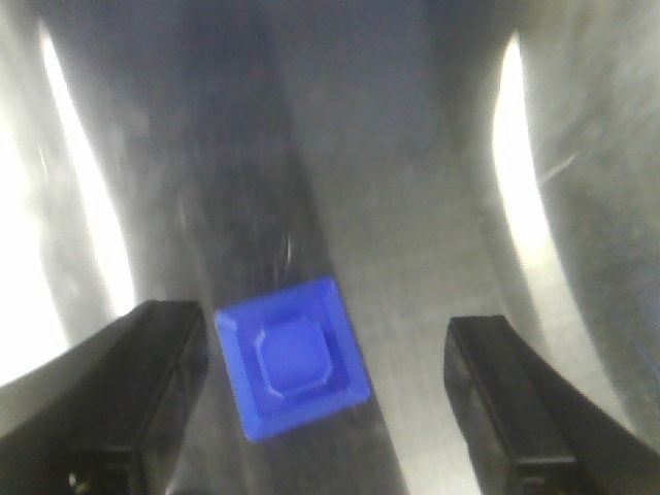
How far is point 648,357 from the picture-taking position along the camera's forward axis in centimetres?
27.1

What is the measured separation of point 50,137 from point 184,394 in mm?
224

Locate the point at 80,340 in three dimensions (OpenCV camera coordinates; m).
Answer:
(-0.114, 0.057, 0.249)

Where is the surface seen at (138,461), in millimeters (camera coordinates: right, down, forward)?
(-25, 34, 73)

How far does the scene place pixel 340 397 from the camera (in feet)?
0.579

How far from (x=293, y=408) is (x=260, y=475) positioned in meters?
0.082

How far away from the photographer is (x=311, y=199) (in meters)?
0.276

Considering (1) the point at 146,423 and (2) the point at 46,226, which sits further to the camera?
(2) the point at 46,226

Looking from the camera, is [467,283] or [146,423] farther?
[467,283]

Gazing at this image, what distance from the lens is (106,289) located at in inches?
10.09

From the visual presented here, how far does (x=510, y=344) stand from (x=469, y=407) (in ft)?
0.047

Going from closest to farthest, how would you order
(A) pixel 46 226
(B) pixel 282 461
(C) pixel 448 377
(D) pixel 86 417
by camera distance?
(D) pixel 86 417
(C) pixel 448 377
(B) pixel 282 461
(A) pixel 46 226

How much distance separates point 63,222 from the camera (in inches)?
10.27

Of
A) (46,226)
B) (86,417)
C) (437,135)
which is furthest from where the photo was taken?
(437,135)

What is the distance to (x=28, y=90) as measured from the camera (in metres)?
0.278

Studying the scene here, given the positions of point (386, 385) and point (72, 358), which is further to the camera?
point (386, 385)

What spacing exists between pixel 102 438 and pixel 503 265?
0.802ft

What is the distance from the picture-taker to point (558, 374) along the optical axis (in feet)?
0.291

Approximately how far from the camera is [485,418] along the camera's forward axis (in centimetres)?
8.2

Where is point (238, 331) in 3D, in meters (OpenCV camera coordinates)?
(-0.028, 0.038, 0.182)

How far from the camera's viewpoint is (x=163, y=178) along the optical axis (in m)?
0.271

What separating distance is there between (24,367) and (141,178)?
4.16 inches

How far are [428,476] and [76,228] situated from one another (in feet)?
0.693
